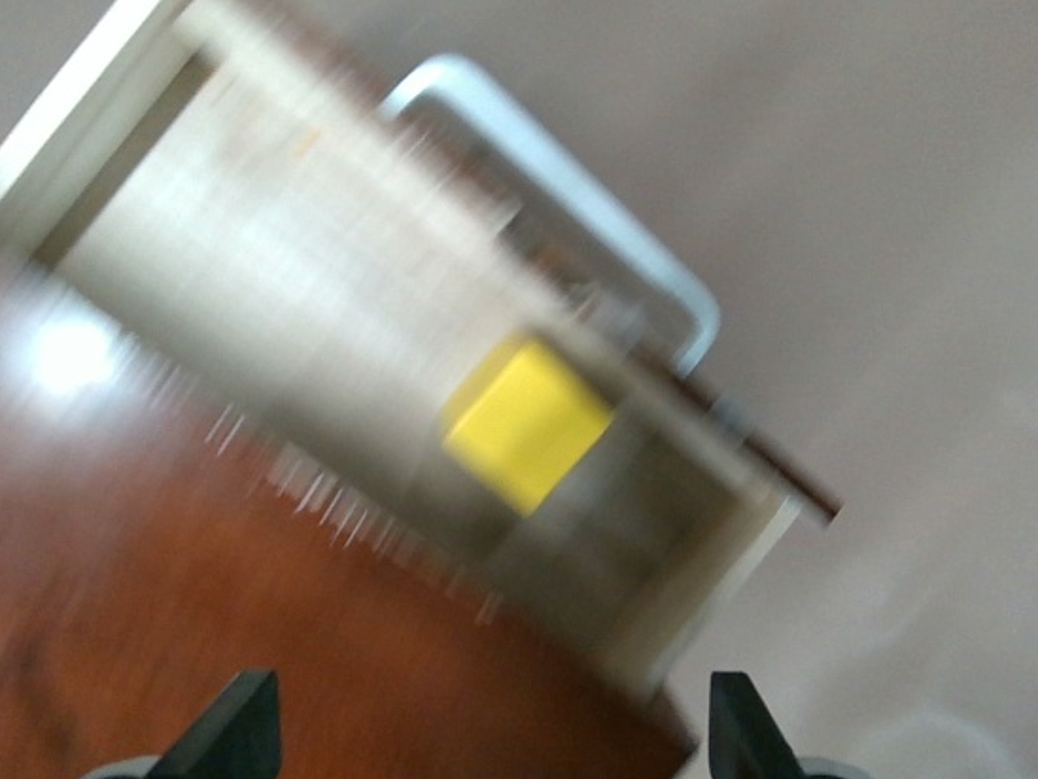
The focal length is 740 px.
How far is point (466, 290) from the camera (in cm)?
32.2
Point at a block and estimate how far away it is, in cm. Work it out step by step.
Location: (526, 424)
Edge pixels: (474, 474), (569, 368)
Size in pixels = √((569 − 474)² + (474 − 368)²) = 142 px
Physical size ≈ 6.0 cm
Distance = focal length × physical size / size in pixels = 740 × 6.0 / 142 = 31.3 cm
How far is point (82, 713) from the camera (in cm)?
24.4
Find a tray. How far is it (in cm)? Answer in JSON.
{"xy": [271, 271], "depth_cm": 30.7}
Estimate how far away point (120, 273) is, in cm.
29.4
